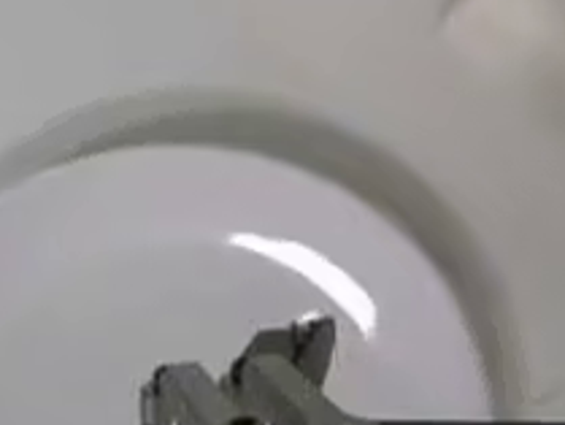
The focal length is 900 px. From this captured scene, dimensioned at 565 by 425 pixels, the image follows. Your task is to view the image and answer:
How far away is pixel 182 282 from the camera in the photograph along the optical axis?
18.59 inches

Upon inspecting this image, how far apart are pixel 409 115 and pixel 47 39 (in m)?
0.181

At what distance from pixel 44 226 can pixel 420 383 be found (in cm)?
20.1

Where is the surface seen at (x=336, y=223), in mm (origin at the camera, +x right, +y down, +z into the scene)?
(29, 5, 470)

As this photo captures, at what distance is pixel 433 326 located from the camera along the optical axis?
1.538ft

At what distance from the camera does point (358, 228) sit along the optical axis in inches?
18.53

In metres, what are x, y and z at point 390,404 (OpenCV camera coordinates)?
(0.058, 0.099, 0.474)

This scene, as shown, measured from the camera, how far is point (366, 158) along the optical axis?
1.531ft

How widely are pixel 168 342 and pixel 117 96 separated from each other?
0.413 feet

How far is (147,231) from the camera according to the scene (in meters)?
0.465

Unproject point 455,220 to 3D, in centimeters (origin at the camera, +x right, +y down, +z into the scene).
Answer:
(9.3, 0.5, 47.3)

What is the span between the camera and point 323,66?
458mm

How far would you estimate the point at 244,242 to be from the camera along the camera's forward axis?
18.51 inches

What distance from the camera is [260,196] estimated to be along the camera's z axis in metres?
0.467

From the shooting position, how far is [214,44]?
457 millimetres
